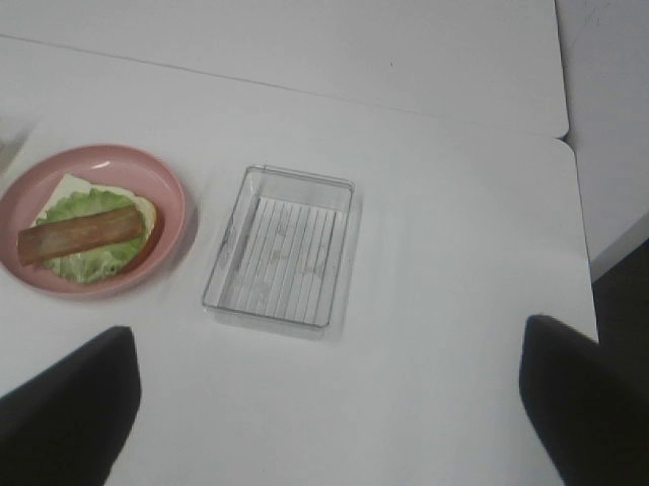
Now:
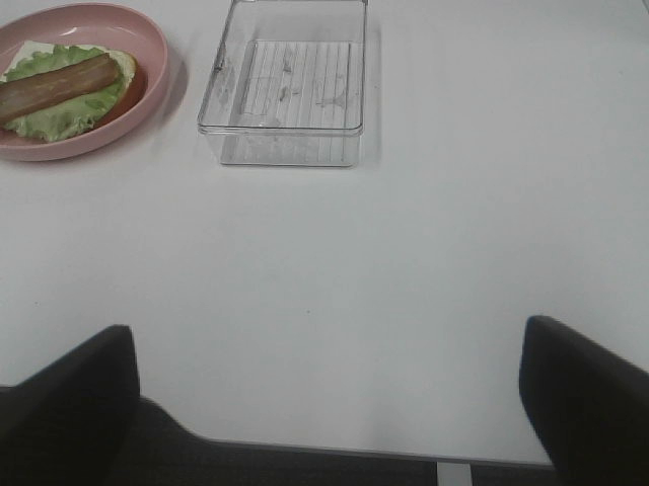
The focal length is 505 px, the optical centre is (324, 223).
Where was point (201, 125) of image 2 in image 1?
[203, 302]
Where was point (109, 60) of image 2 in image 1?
[135, 212]
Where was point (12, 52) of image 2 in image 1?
[52, 180]
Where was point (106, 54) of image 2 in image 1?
[134, 205]
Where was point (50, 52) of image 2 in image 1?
[86, 193]
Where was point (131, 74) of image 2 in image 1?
[151, 225]
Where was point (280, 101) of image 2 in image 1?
[270, 263]
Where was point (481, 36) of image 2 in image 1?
[441, 226]
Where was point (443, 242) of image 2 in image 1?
[377, 425]
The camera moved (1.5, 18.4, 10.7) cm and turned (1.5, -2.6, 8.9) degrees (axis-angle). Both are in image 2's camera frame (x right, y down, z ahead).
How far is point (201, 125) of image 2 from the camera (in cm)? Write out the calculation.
Same point in image 1: (203, 302)
Lens distortion: small
Without the rotation = (203, 302) rotated by (-1.5, 2.6, -8.9) degrees = (241, 331)
Shift in y = 331 - 125 = 206 px
Pixels from centre = 331 - 223 = 108 px
Depth = (focal length * move down - pixels from centre * move ahead) / shift = (505 * 18.4 - 108 * 10.7) / 206 = (9292 - 1155.6) / 206 = 8136.4 / 206 = 39.5 cm
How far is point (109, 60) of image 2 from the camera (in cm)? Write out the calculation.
Same point in image 1: (135, 212)
Lens distortion: small
Without the rotation = (135, 212) rotated by (-1.5, 2.6, -8.9) degrees = (162, 252)
Shift in y = 252 - 60 = 192 px
Pixels from centre = 252 - 223 = 29 px
Depth = (focal length * move down - pixels from centre * move ahead) / shift = (505 * 18.4 - 29 * 10.7) / 192 = (9292 - 310.3) / 192 = 8981.7 / 192 = 46.8 cm
